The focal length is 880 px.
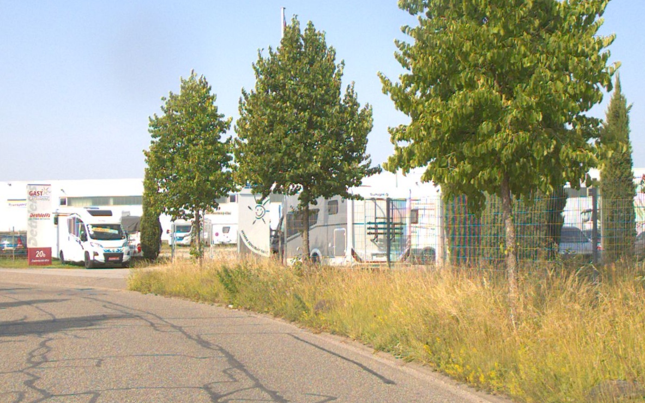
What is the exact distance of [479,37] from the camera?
997 cm

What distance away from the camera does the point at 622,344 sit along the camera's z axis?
290 inches

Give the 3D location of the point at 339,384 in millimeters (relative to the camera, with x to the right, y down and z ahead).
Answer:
(164, 1696, 8535)

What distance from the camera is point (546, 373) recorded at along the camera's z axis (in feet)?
24.7

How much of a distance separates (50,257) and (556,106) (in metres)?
38.6

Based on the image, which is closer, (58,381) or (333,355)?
(58,381)

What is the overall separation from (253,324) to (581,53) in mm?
6859

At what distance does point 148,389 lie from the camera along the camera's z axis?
8032mm

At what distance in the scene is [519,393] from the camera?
7795 mm

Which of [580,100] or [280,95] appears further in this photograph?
[280,95]

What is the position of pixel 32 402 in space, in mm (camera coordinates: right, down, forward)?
(-2548, 1683, 7640)

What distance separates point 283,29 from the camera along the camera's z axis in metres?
17.8

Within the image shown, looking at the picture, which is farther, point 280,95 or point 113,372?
point 280,95

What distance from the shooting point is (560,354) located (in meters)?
7.75

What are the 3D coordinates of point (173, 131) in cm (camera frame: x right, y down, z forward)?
(-407, -182, 2402)

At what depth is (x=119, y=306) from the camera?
58.1 ft

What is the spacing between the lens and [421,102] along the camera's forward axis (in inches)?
411

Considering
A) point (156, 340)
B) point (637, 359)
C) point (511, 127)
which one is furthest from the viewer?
point (156, 340)

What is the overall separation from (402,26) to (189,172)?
1351cm

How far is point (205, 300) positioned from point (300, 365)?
394 inches

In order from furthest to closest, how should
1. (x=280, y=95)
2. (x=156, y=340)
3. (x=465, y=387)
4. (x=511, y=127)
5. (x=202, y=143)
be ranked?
(x=202, y=143) > (x=280, y=95) > (x=156, y=340) > (x=511, y=127) > (x=465, y=387)

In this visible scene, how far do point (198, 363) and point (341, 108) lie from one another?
9.08 metres

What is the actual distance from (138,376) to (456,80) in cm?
484
